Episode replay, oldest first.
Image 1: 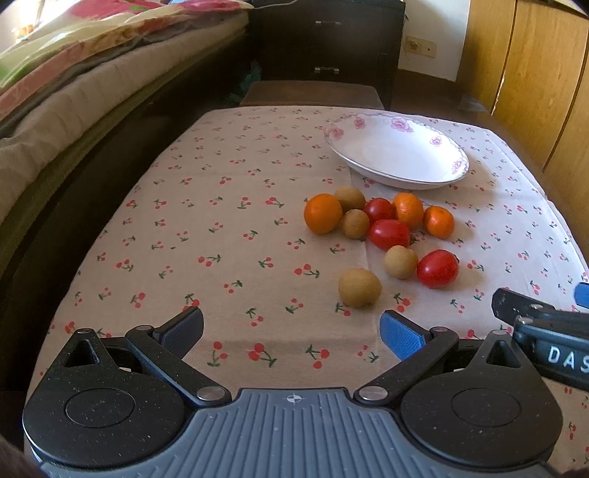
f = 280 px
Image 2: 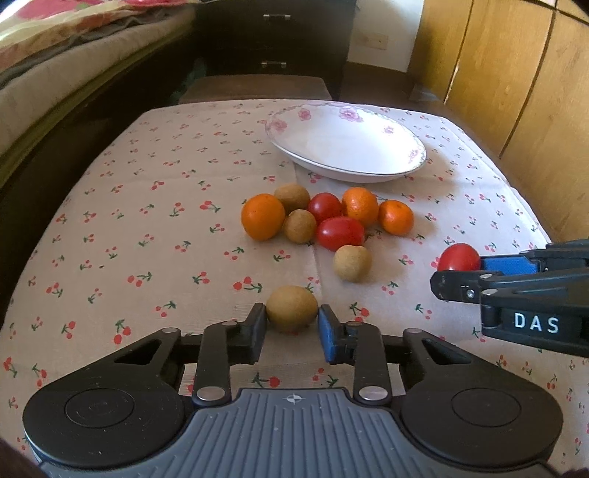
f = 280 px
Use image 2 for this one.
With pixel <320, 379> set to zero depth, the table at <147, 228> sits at 6.2 cm.
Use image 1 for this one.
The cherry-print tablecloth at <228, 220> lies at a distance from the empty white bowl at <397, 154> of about 23.5 cm.
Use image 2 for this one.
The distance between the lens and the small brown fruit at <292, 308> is 14.6 cm.
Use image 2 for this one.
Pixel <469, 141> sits 39.1 cm from the camera.
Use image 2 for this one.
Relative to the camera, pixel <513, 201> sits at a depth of 28.0 cm.
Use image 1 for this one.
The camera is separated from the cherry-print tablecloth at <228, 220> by 25.4 cm.
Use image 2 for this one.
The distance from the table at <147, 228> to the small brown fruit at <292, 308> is 14.6 cm.
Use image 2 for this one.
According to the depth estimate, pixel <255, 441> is 4.5 cm from the camera.
